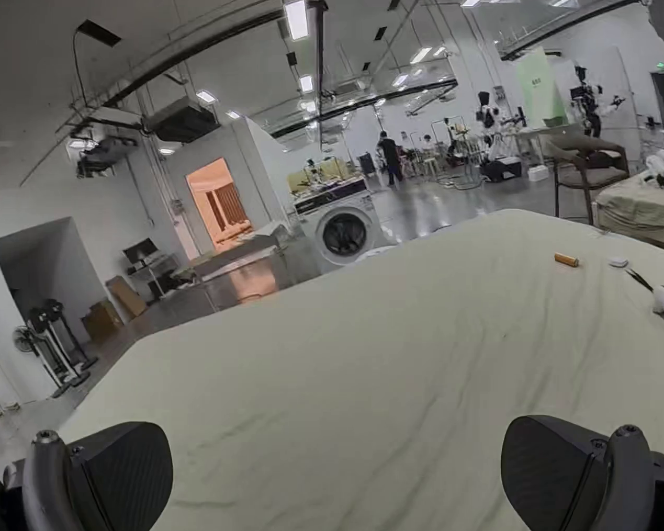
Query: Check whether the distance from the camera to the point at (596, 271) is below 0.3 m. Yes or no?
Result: No.
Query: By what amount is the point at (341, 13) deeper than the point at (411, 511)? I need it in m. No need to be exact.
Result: 6.0 m.
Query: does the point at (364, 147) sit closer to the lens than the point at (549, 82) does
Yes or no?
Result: No.
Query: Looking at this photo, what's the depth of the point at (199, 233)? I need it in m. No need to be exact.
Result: 7.1 m.
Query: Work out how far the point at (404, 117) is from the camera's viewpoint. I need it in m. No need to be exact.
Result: 8.0 m.
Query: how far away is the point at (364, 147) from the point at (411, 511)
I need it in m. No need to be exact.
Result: 8.7 m.
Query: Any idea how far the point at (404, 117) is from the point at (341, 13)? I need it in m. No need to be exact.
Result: 3.6 m.
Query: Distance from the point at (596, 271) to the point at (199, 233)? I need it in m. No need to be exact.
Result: 7.7 m.
